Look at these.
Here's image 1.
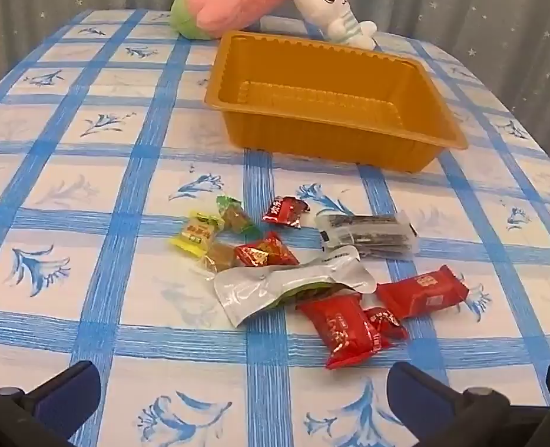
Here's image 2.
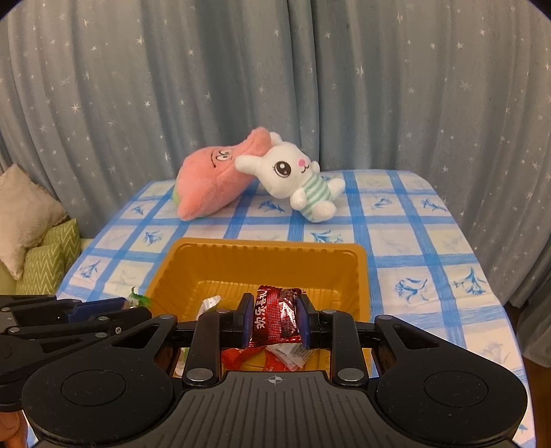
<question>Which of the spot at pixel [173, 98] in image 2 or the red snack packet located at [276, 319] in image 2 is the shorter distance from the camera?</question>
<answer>the red snack packet located at [276, 319] in image 2</answer>
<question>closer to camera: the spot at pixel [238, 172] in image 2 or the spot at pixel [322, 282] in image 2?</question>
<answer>the spot at pixel [322, 282] in image 2</answer>
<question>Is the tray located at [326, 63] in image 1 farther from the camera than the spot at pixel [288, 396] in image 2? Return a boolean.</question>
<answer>true</answer>
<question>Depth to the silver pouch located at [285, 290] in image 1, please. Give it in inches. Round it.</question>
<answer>12 inches</answer>
